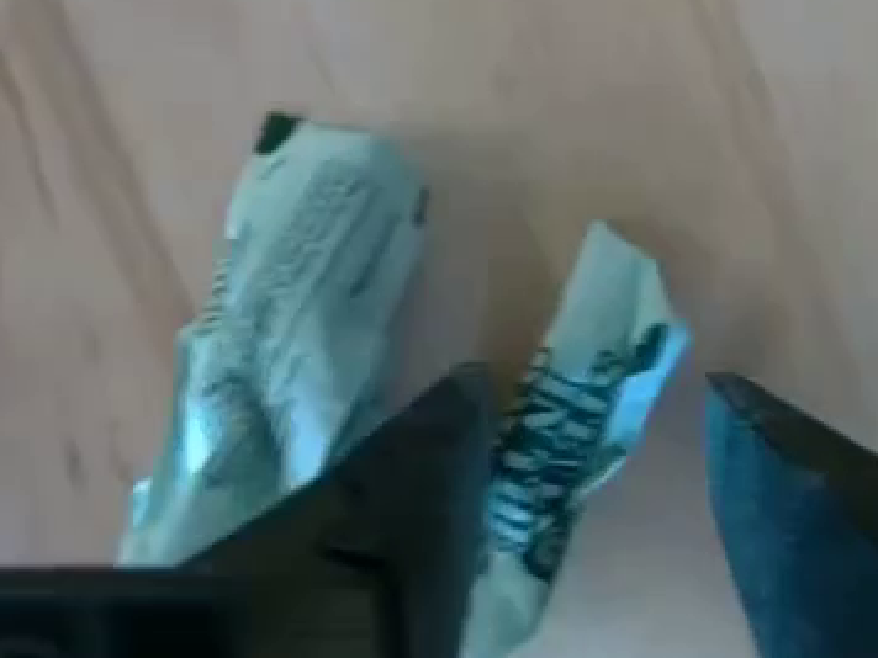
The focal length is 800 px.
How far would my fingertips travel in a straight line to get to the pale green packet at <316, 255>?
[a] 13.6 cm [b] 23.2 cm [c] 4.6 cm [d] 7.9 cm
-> c
